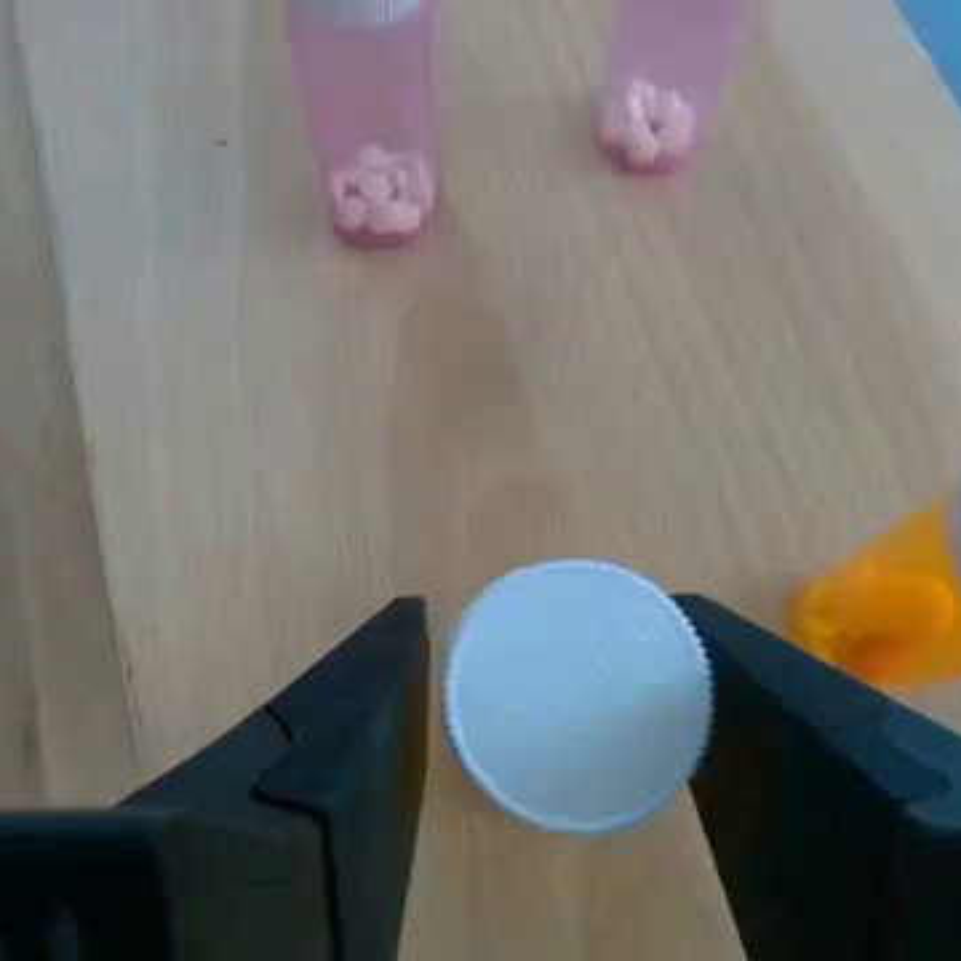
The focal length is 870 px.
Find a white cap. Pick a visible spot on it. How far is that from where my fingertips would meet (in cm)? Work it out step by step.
Where the fingertips would meet: at (564, 629), depth ≈ 10.9 cm
White cap: at (580, 698), depth ≈ 8.3 cm
Ahead = object depth - fingertip depth = 8.3 - 10.9 = -2.6 cm
Right of the fingertips ≈ -0.1 cm
Down from the fingertips ≈ 0.2 cm
Total distance = sqrt(ahead^2 + right^2 + down^2) = sqrt((-2.6)^2 + (-0.1)^2 + 0.2^2) = 2.6 cm
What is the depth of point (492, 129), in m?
0.18
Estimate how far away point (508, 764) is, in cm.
8.0
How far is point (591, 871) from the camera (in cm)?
13.5
